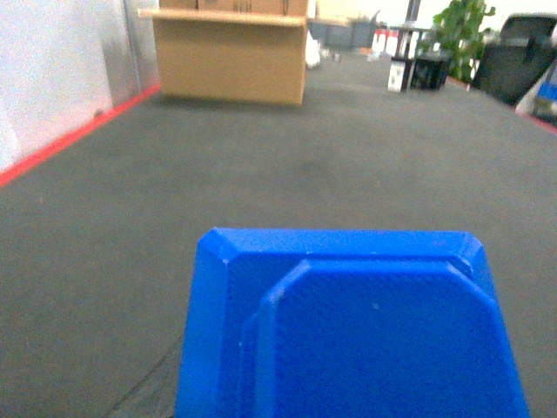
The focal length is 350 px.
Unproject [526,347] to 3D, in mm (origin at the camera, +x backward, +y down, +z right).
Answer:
(-356, 131, 242)

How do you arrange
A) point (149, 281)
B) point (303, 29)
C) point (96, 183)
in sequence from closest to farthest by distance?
1. point (149, 281)
2. point (96, 183)
3. point (303, 29)

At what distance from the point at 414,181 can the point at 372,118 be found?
0.430 m

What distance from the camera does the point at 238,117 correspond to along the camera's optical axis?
99.0 centimetres

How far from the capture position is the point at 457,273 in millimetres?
68

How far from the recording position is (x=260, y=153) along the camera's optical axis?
766mm

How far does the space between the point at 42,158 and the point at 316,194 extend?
1.781ft

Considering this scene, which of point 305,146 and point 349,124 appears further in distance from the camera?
point 349,124

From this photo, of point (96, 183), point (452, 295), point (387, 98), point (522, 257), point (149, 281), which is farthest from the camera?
point (387, 98)

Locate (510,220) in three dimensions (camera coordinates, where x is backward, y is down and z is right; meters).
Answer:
(-0.577, 0.005, 0.368)

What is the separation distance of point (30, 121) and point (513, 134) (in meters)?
1.202

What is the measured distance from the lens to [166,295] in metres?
0.394

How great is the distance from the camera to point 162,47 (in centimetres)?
105.4

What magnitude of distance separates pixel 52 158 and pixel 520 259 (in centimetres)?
83.1

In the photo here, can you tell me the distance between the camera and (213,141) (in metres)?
0.815

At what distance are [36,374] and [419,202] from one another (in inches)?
22.42

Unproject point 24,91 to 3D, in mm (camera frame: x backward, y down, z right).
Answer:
(-684, -247, -511)

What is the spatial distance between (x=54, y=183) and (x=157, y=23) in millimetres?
660

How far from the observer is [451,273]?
0.221 feet

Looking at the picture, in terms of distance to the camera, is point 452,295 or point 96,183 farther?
point 96,183

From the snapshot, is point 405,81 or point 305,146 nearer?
point 305,146

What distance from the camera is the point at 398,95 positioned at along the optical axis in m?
1.361

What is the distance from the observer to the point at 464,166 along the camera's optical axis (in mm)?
775
